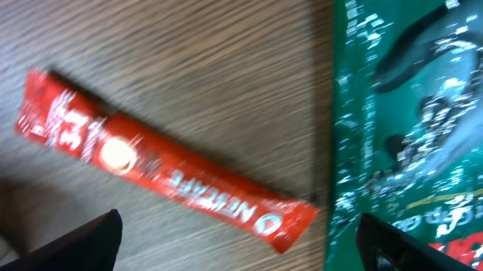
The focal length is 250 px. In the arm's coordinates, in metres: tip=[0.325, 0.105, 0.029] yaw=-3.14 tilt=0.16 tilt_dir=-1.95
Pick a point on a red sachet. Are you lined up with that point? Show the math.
Red sachet: pixel (64, 121)
Spot straight below the gripper: (235, 185)
Offset right in the image ≈ -0.080 m
Offset up in the image ≈ 0.034 m
Image right, in the arm's axes = (cos(yaw), sin(yaw)) = (cos(-3.14), sin(-3.14)) = (-1.000, -0.002)
Image up, in the arm's axes = (-sin(yaw), cos(yaw)) = (0.002, -1.000)
Move = offset right · image right + offset up · image up = -0.080 · (-1.000, -0.002) + 0.034 · (0.002, -1.000) = (0.080, -0.034) m
Goal = tip + move = (0.325, 0.105) + (0.080, -0.034) = (0.405, 0.071) m
Length of the move = √(0.080² + (-0.034)²) = 0.087 m
Lined up (within 0.02 m)? 0.087 ≥ 0.02, so no
